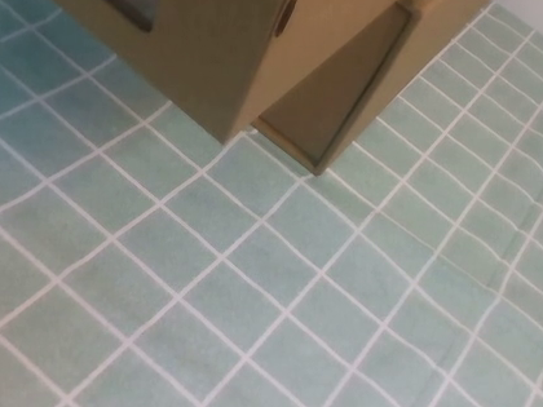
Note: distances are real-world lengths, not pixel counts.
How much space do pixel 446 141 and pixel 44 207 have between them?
30.6cm

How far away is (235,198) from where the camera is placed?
471mm

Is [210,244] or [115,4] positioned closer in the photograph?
[115,4]

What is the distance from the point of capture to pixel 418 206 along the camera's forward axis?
0.53m

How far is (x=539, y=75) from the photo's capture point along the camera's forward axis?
69.7 centimetres

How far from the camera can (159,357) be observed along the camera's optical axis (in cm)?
38.9

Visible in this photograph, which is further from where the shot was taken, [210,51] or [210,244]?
[210,244]

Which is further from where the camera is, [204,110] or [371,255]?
[371,255]

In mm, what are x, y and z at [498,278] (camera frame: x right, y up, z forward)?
(150, -50, 513)

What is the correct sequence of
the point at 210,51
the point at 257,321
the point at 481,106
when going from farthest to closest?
the point at 481,106 → the point at 257,321 → the point at 210,51

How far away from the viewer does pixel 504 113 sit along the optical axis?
638 millimetres

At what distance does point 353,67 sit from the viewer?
0.45 meters

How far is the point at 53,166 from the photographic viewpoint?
43.6cm

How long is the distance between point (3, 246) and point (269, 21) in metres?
0.21

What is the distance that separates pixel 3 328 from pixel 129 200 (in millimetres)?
102

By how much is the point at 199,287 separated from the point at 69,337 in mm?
74

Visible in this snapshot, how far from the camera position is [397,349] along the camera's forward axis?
1.464 feet

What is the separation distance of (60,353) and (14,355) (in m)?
0.02

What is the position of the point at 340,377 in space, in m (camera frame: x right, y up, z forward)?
(0.037, -0.093, 0.420)

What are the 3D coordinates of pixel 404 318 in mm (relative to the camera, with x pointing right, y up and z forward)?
(79, -68, 462)

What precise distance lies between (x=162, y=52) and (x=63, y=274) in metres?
0.15

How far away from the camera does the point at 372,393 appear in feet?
1.39

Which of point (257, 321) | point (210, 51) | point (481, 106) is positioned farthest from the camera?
point (481, 106)
